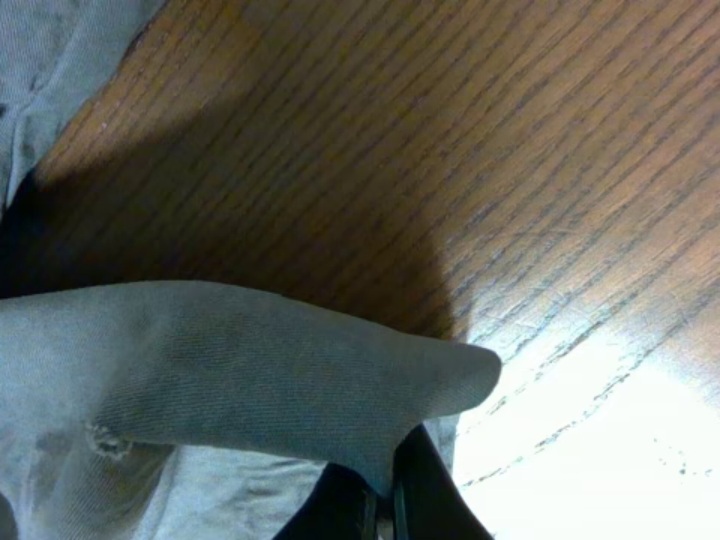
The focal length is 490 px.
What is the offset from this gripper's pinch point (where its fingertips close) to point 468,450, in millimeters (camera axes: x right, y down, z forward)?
(27, 18, 45)

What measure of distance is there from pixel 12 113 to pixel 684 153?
6.40 inches

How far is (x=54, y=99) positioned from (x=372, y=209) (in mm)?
84

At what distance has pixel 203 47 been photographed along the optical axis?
0.12 m

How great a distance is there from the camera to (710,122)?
10.8cm

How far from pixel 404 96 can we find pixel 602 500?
125 mm

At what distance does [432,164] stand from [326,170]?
0.03 meters

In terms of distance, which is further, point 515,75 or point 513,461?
point 513,461

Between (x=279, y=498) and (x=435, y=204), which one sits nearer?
(x=435, y=204)

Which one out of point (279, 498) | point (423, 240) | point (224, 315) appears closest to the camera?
point (224, 315)

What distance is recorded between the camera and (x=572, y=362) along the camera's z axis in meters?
0.13

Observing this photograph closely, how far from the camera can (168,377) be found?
10.0cm

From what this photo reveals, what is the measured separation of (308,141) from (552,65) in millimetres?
62

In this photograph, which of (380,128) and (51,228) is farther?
(51,228)

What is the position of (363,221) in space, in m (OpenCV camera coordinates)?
(0.001, -0.013, 0.129)

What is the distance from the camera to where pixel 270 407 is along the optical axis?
0.09 m

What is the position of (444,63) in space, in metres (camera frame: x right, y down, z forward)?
(0.021, -0.050, 0.116)

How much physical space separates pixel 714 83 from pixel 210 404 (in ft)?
0.43

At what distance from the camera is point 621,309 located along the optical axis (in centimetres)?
12.2

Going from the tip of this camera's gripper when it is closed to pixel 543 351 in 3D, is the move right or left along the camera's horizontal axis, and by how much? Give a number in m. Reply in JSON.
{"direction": "right", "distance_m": 0.045}

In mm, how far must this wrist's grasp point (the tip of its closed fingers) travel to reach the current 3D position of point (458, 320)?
47

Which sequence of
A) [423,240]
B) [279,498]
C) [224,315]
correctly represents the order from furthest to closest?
[279,498] > [423,240] > [224,315]

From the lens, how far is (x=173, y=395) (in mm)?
98

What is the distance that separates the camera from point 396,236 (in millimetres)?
128

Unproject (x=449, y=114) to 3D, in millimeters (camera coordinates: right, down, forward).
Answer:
(22, -38, 118)

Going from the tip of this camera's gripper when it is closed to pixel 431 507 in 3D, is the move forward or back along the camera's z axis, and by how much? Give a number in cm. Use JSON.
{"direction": "back", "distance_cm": 3.6}

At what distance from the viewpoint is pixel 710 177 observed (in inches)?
4.36
